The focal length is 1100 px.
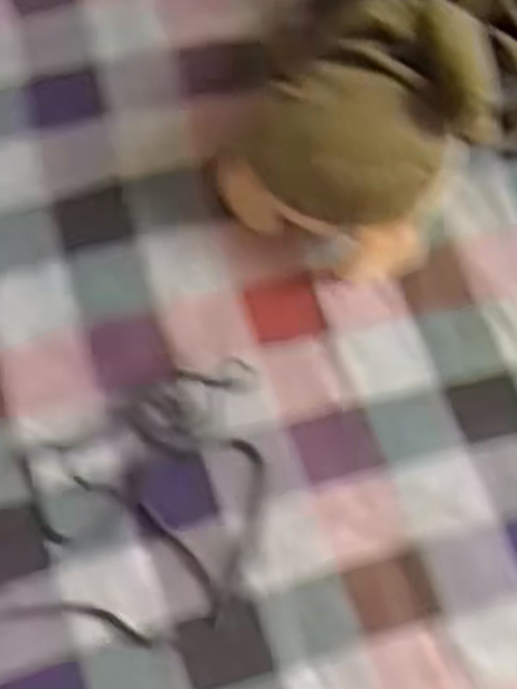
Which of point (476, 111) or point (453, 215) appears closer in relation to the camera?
point (476, 111)

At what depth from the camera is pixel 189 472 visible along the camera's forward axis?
2.208ft

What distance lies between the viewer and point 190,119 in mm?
736

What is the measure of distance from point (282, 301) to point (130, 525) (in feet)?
0.574

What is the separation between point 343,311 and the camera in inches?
28.26

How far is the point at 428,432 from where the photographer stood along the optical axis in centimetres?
68.6

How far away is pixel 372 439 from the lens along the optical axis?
66.9 centimetres

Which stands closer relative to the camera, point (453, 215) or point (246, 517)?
point (246, 517)

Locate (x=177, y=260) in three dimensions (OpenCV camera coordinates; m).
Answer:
(-0.052, -0.054, 0.724)

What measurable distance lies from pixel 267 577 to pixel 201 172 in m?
0.266

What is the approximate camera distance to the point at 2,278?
715mm

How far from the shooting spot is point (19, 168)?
2.404 ft

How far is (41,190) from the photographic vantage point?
0.732 meters

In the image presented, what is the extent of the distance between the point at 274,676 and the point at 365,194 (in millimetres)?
289

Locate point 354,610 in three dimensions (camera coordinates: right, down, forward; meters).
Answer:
(0.057, 0.156, 0.639)

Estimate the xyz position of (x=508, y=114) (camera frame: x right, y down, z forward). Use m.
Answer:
(0.179, -0.165, 0.775)

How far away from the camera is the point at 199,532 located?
66.1 centimetres

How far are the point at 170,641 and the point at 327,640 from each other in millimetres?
90

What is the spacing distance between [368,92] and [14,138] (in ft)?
0.778

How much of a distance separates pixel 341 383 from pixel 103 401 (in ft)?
0.480
